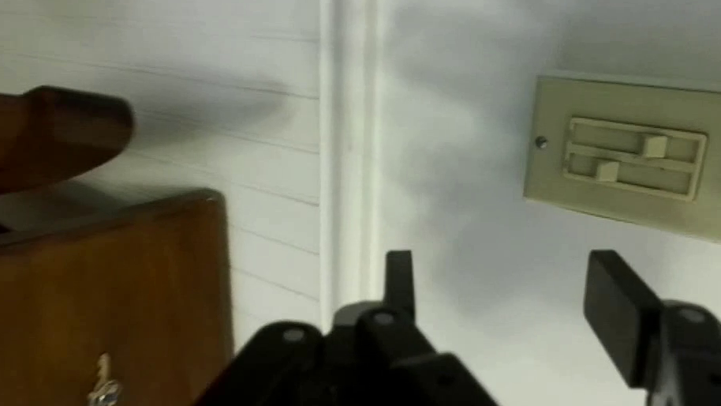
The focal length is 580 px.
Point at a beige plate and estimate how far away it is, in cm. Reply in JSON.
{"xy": [719, 204], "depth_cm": 27.7}
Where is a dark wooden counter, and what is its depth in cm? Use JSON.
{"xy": [88, 291], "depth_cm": 46.9}
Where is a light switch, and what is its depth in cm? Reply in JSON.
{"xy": [650, 159], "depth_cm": 28.7}
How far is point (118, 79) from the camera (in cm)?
61.0
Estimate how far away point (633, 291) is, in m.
0.140
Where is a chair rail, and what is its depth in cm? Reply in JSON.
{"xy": [349, 125], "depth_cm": 43.4}
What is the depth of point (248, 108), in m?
0.509
